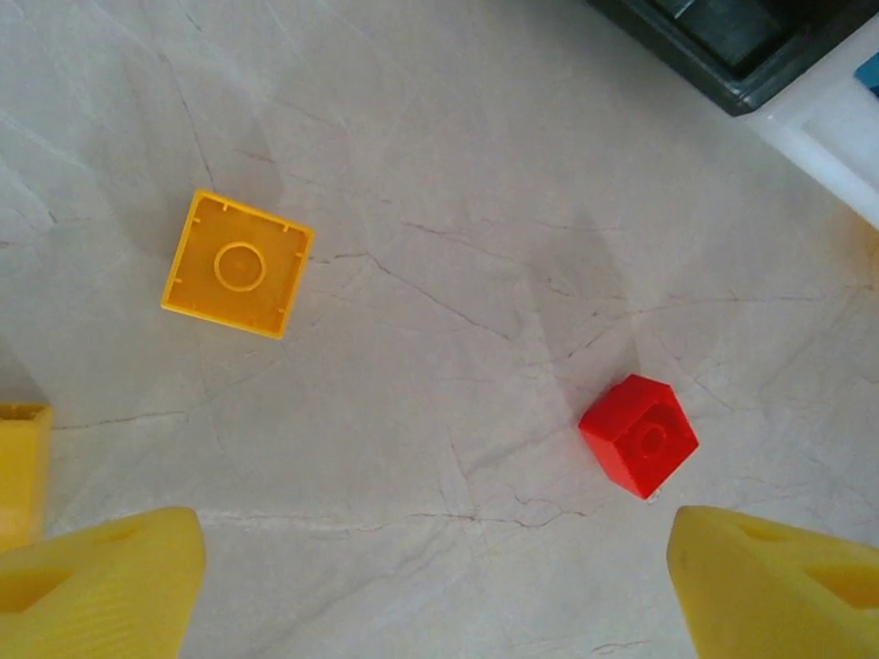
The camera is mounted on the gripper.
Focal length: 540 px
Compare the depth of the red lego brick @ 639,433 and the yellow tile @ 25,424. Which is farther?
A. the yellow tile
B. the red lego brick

B

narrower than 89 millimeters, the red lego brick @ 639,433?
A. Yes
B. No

A

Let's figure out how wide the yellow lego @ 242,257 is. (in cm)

3.1 centimeters

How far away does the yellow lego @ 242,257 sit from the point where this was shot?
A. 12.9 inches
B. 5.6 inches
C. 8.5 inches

B

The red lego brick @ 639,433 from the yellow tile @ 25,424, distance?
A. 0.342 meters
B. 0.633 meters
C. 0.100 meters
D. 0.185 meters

D

